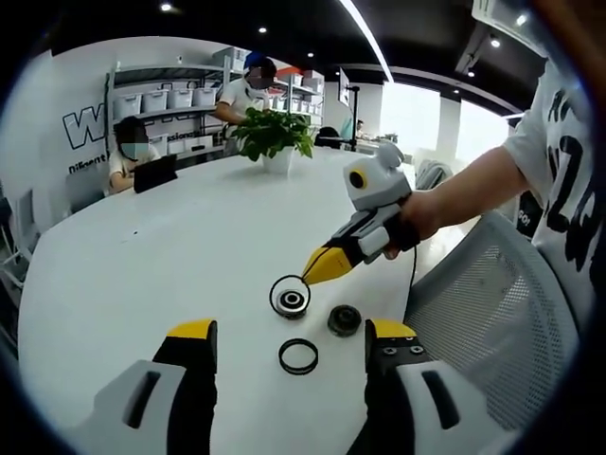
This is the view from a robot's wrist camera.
Operator: Of the spot at pixel x=296, y=90 and the spot at pixel x=315, y=339, which sits deeper in the scene?
Robot: The spot at pixel x=296, y=90
Operator: If you stretched a string from the spot at pixel x=302, y=166 straight to the spot at pixel x=187, y=260, how long would it be? [millimeters]
Robot: About 843 mm
Operator: i need the depth for the spot at pixel x=302, y=166
[millimeters]
Robot: About 1039 mm
